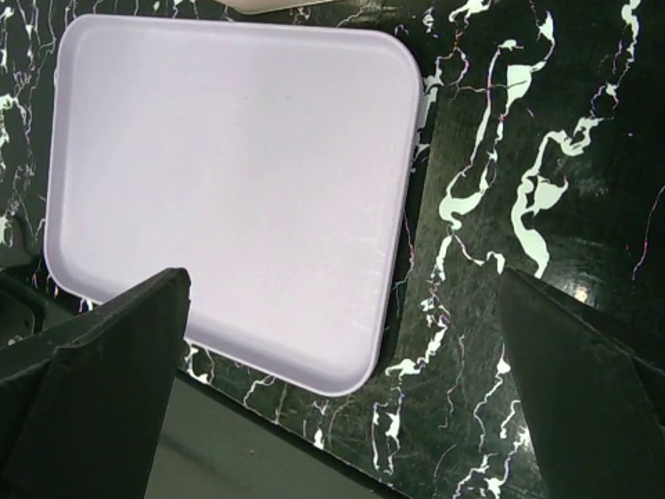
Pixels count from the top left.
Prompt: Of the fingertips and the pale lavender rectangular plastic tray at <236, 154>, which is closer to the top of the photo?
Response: The pale lavender rectangular plastic tray at <236, 154>

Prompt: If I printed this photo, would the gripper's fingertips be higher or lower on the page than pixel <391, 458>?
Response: Higher

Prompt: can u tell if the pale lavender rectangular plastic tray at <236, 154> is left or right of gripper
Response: Left

